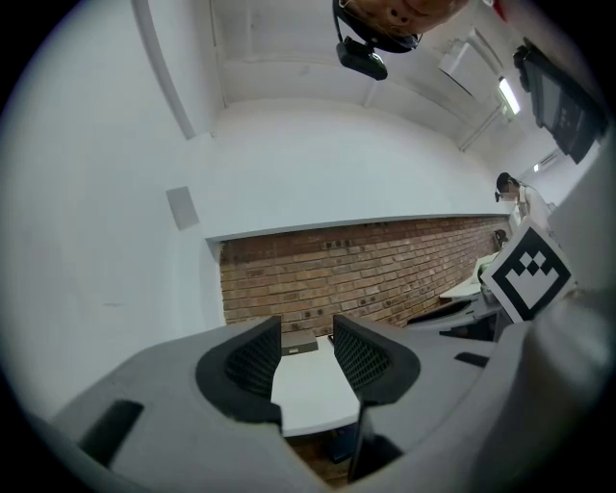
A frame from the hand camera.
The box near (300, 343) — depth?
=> Its depth is about 62.4 cm.
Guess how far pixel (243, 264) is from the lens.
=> Approximately 87.3 cm.
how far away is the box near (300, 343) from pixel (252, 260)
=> That's roughly 56.0 cm.
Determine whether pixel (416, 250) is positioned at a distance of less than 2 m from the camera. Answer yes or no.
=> yes
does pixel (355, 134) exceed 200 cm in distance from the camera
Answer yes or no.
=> no
